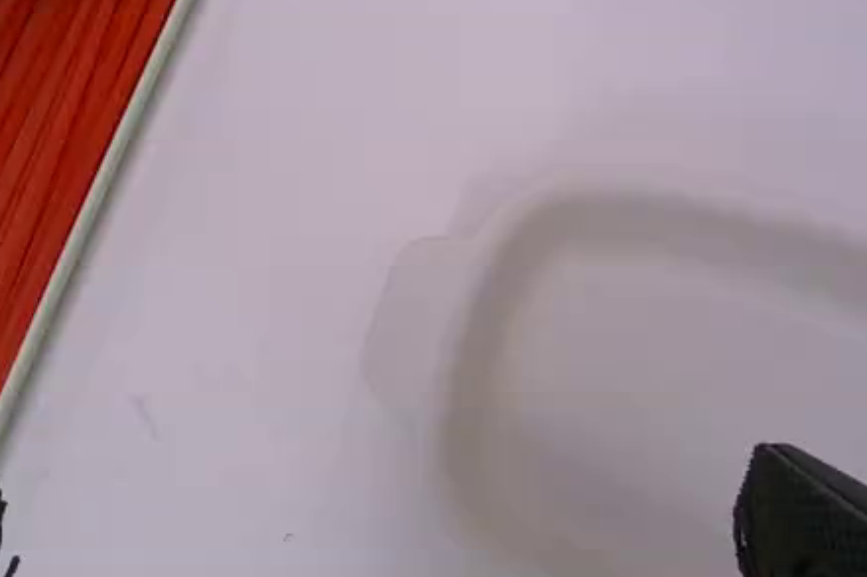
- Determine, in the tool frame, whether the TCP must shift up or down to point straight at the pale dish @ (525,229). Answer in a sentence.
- To aim directly at the pale dish @ (525,229), the end effector must shift, in its own frame, down.
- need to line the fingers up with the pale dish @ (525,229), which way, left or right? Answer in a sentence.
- To bring the tool in line with the pale dish @ (525,229), nudge it right.
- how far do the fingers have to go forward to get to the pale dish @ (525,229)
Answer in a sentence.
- Moving straight along its axis, the tool tip reaches the level of the pale dish @ (525,229) after 17 cm.
